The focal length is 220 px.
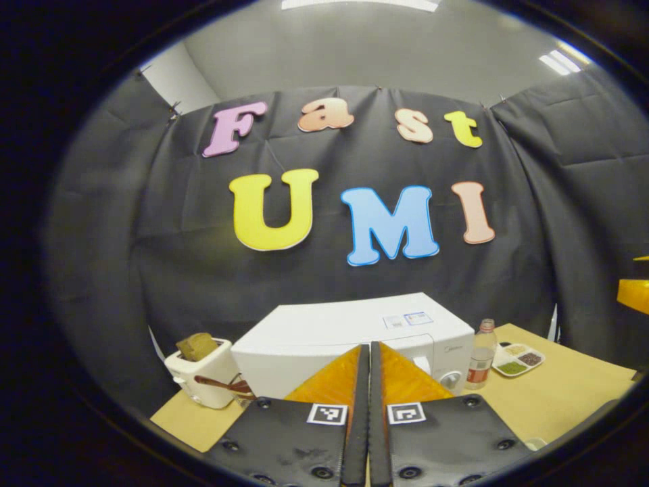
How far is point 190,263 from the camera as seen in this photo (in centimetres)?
74.5

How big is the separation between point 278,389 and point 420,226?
2.538 ft

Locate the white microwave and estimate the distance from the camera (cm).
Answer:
(347, 338), 34.0 cm

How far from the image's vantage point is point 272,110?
87.8 centimetres

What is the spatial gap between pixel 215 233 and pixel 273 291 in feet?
1.103

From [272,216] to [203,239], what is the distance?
307 millimetres

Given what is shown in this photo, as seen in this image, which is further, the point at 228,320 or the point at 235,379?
the point at 228,320

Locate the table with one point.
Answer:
(564,399)

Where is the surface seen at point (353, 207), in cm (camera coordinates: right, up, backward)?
(10.8, 15.3, -79.9)

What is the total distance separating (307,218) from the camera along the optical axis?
2.601 feet

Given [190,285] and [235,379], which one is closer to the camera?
[235,379]

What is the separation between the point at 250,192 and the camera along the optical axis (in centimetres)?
79.7

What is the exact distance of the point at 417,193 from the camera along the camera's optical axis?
2.597 feet

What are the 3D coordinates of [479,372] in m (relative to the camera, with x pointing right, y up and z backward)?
(0.335, -0.345, -0.311)

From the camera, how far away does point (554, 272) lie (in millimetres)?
554

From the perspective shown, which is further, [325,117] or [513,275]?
[325,117]

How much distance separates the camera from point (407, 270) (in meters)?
0.774

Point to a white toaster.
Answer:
(202, 372)

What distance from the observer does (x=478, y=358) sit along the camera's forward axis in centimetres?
31.7

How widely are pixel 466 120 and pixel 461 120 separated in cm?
4.1
